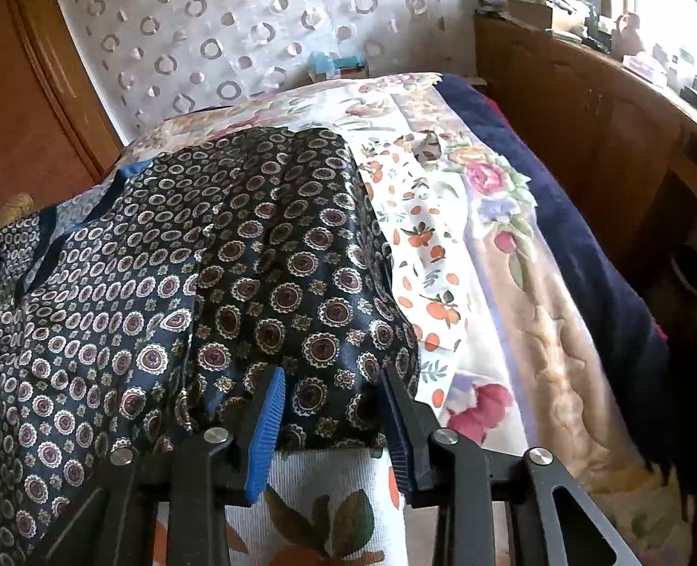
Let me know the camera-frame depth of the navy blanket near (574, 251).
About 0.50 m

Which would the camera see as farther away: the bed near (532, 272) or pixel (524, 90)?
Pixel (524, 90)

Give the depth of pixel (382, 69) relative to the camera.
About 1.67 m

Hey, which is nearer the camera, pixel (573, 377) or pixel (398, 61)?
Pixel (573, 377)

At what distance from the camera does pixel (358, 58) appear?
About 1.54 m

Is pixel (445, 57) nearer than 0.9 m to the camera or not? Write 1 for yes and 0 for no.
0

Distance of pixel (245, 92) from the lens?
About 1.70 m

